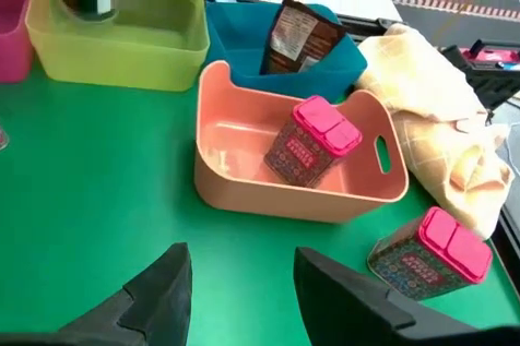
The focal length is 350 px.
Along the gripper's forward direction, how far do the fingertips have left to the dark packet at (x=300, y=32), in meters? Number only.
0.36
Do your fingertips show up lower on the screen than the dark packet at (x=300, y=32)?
yes
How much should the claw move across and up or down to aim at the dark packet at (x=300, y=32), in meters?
0.09 to the right and 0.09 up
